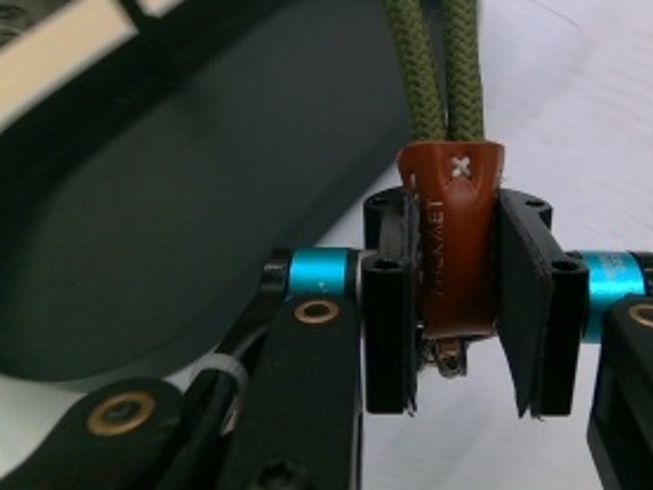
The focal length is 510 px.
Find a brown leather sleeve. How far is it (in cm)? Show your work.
Location: (449, 170)
Opposite edges: (451, 142), (451, 335)
Apparent span = 335 - 142 = 193 px
Real span ≈ 3.5 cm
Depth = focal length * real span / apparent span = 510 * 3.5 / 193 = 9.2 cm
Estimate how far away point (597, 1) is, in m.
0.298
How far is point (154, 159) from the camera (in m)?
0.267
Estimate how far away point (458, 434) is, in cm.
19.3
